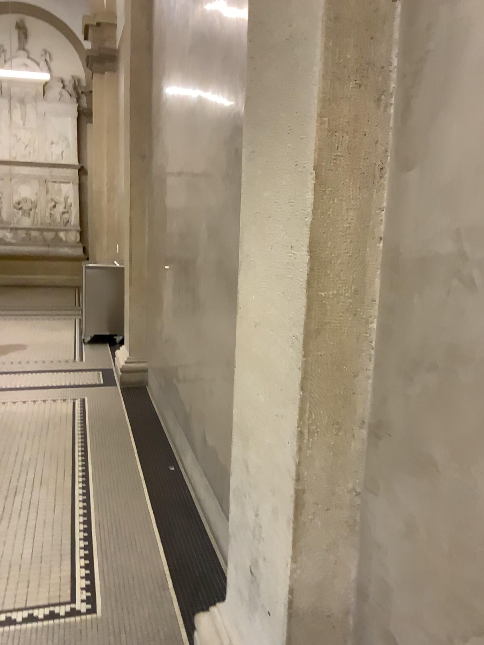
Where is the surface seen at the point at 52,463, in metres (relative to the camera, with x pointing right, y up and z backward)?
(-1.21, -0.90, -3.55)

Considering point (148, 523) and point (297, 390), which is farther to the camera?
point (148, 523)

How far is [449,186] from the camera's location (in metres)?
1.00

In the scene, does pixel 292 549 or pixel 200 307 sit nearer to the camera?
pixel 292 549

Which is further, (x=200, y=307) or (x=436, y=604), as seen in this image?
(x=200, y=307)

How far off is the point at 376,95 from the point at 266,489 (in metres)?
0.99

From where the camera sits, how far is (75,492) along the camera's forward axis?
10.5 feet

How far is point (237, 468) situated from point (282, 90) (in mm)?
1070

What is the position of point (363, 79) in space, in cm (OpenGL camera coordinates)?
(25, 51, -116)

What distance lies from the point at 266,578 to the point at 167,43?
3852 millimetres

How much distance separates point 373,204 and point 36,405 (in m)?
4.04

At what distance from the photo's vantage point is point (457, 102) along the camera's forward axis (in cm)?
97

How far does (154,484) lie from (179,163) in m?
2.03

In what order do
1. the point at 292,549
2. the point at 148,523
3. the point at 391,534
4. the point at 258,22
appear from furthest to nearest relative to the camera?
the point at 148,523 > the point at 258,22 > the point at 292,549 > the point at 391,534

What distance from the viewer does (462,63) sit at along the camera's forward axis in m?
0.96

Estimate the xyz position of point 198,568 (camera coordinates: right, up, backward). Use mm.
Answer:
(-195, -1099, -2494)

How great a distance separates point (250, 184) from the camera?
154cm

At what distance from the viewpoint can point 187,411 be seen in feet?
11.2

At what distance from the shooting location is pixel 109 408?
183 inches

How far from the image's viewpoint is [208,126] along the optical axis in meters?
2.78

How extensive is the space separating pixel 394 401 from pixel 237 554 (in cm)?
82

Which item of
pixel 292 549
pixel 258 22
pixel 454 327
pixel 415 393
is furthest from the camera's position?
pixel 258 22

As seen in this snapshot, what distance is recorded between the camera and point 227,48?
237 centimetres
